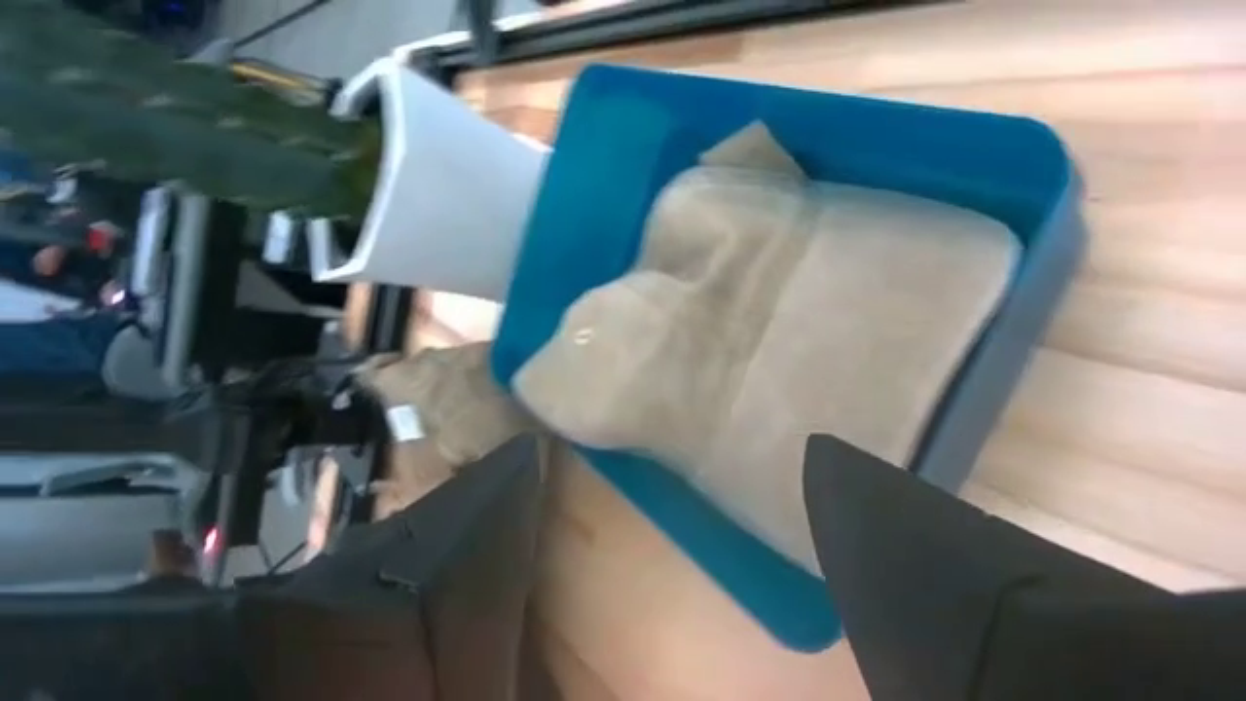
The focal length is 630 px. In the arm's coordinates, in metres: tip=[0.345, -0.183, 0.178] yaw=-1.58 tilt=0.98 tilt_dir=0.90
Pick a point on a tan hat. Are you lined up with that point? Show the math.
Tan hat: at (818, 333)
Where the gripper would land if lowered vertically: (1036, 466)
Error right in the image ≈ -0.038 m
Error up in the image ≈ 0.044 m
Image right, in the arm's axes = (cos(yaw), sin(yaw)) = (cos(-1.58), sin(-1.58)) = (-0.009, -1.000)
Image up, in the arm's axes = (-sin(yaw), cos(yaw)) = (1.000, -0.009)
Move = error right × image right + error up × image up = -0.038 × (-0.009, -1.000) + 0.044 × (1.000, -0.009) = (0.044, 0.038) m
New position = tip + move = (0.345, -0.183) + (0.044, 0.038) = (0.389, -0.145) m
Distance to move = √(0.044² + 0.038²) = 0.058 m
Lined up (within 0.02 m)? 0.058 ≥ 0.02, so no
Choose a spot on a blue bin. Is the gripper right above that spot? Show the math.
Blue bin: at (838, 108)
Where the gripper would land if lowered vertically: (1036, 466)
Error right in the image ≈ -0.030 m
Error up in the image ≈ 0.128 m
Image right, in the arm's axes = (cos(yaw), sin(yaw)) = (cos(-1.58), sin(-1.58)) = (-0.009, -1.000)
Image up, in the arm's axes = (-sin(yaw), cos(yaw)) = (1.000, -0.009)
Move = error right × image right + error up × image up = -0.030 × (-0.009, -1.000) + 0.128 × (1.000, -0.009) = (0.128, 0.029) m
New position = tip + move = (0.345, -0.183) + (0.128, 0.029) = (0.473, -0.154) m
Distance to move = √(0.128² + 0.029²) = 0.131 m
Lined up (within 0.02 m)? 0.131 ≥ 0.02, so no
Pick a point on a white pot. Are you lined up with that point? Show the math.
White pot: at (439, 176)
Where the gripper would land if lowered vertically: (1036, 466)
Error right in the image ≈ -0.239 m
Error up in the image ≈ 0.161 m
Image right, in the arm's axes = (cos(yaw), sin(yaw)) = (cos(-1.58), sin(-1.58)) = (-0.009, -1.000)
Image up, in the arm's axes = (-sin(yaw), cos(yaw)) = (1.000, -0.009)
Move = error right × image right + error up × image up = -0.239 × (-0.009, -1.000) + 0.161 × (1.000, -0.009) = (0.163, 0.238) m
New position = tip + move = (0.345, -0.183) + (0.163, 0.238) = (0.508, 0.055) m
Distance to move = √(0.163² + 0.238²) = 0.288 m
Lined up (within 0.02 m)? 0.288 ≥ 0.02, so no
